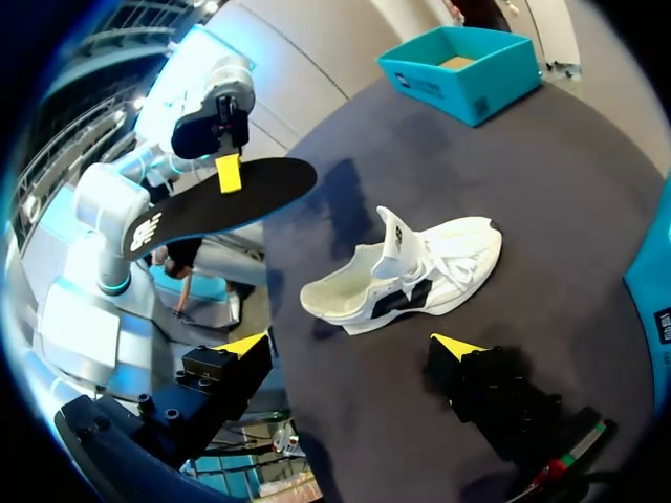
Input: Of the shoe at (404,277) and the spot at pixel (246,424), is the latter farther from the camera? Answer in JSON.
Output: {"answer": true}
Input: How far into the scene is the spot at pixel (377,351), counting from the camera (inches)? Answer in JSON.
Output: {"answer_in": 13.0}
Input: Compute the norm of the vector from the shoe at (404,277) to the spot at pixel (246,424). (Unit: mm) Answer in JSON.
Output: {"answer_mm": 776}
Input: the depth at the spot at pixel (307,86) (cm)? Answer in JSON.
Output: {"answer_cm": 140.9}
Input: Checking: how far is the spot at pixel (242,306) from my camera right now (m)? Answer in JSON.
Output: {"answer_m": 2.110}
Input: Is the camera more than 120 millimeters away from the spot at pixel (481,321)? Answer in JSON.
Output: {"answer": true}
